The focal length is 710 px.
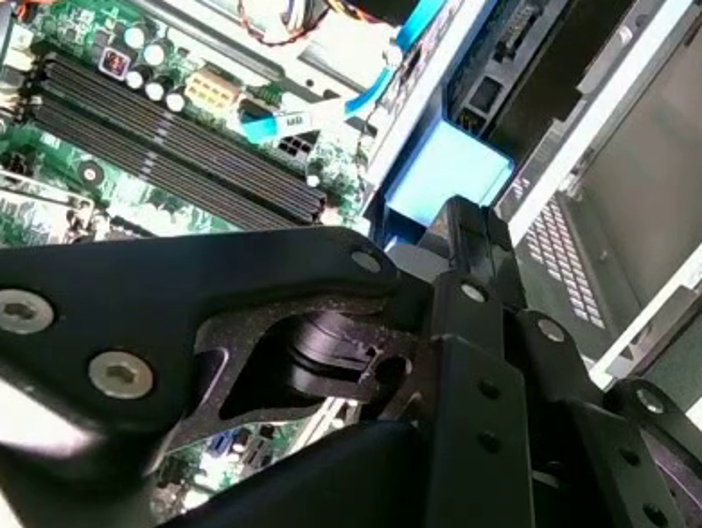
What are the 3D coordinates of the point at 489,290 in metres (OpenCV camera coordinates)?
(0.024, 0.005, 0.122)

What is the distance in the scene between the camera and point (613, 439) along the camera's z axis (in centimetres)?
9.3

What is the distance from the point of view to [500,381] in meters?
0.094

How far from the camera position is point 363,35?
307mm

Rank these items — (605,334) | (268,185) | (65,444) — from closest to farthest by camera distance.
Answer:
(65,444) < (605,334) < (268,185)

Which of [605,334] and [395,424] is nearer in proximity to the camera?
[395,424]

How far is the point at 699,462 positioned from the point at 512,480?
0.046 metres

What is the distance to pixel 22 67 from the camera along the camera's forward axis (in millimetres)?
300

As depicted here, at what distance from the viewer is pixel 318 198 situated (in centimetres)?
32.8

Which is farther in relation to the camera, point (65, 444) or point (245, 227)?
point (245, 227)

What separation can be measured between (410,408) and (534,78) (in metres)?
0.100

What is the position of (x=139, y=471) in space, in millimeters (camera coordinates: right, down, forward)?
(-21, 21, 72)

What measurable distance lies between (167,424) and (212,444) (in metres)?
0.360

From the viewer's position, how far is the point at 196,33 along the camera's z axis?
312mm

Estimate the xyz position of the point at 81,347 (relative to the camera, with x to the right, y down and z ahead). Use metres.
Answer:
(-0.027, 0.008, 0.074)

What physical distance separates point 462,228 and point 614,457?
0.072 m

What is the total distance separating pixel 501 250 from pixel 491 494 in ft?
0.276

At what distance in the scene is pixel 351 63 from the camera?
12.40 inches

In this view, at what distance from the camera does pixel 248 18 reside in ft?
1.000

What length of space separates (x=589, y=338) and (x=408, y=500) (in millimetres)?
140

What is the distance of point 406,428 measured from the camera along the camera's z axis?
90 millimetres

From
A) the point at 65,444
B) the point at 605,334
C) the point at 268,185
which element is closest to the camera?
the point at 65,444

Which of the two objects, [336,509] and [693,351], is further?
[693,351]
